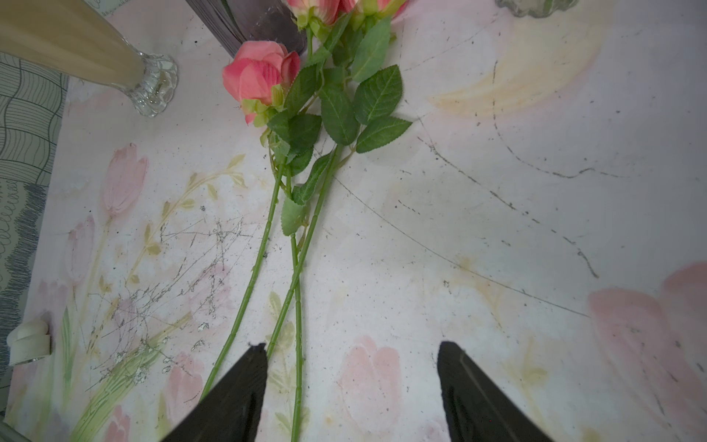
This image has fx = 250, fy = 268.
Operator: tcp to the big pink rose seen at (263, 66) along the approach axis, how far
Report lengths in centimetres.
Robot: 20.1
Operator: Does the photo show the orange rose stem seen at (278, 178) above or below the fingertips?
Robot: above
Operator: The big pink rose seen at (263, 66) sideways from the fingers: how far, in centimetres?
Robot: 8.3 left
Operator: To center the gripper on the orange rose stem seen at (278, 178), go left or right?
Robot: left
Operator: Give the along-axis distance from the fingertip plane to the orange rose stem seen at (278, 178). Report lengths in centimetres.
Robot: 16.9
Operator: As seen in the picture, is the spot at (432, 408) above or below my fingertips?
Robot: below
